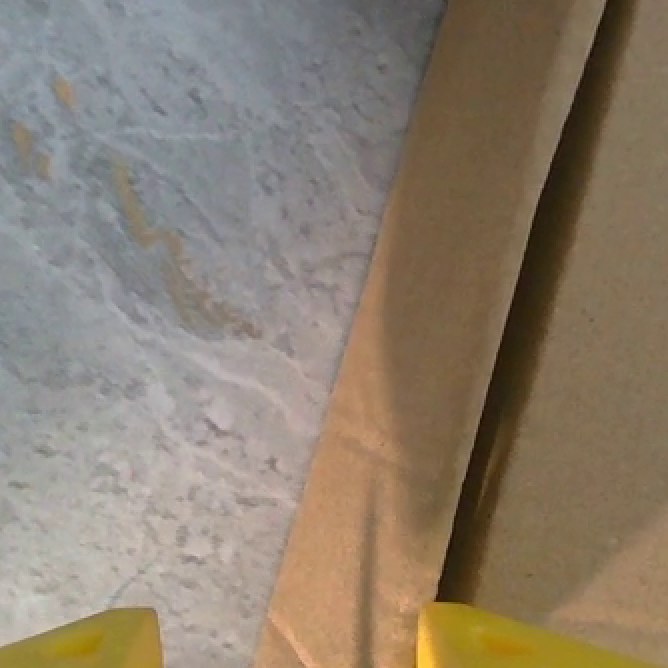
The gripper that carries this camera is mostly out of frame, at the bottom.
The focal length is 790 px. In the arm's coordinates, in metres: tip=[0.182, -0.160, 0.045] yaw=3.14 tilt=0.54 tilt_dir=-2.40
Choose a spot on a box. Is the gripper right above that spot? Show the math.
Box: pixel (617, 409)
Spot straight below the gripper: (197, 559)
Error right in the image ≈ 0.041 m
Error up in the image ≈ 0.027 m
Image right, in the arm's axes = (cos(yaw), sin(yaw)) = (cos(3.14), sin(3.14)) = (-1.000, 0.002)
Image up, in the arm's axes = (-sin(yaw), cos(yaw)) = (-0.002, -1.000)
Move = error right × image right + error up × image up = 0.041 × (-1.000, 0.002) + 0.027 × (-0.002, -1.000) = (-0.041, -0.027) m
New position = tip + move = (0.182, -0.160) + (-0.041, -0.027) = (0.141, -0.187) m
Distance to move = √((-0.041)² + (-0.027)²) = 0.049 m
Lined up (within 0.02 m)? 0.049 ≥ 0.02, so no
